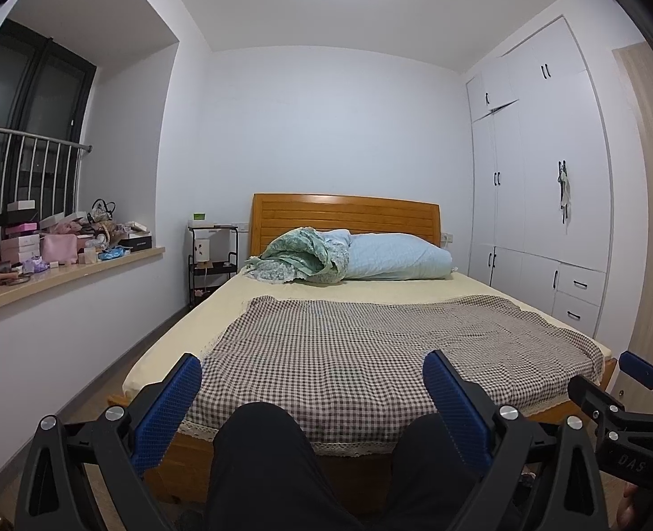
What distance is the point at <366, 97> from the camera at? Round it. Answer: 236 cm
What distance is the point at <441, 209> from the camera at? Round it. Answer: 260 cm
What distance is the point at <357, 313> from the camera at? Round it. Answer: 112 cm
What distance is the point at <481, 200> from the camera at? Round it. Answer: 247 cm
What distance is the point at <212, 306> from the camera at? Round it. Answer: 112 cm
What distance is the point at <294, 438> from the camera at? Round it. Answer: 37 cm
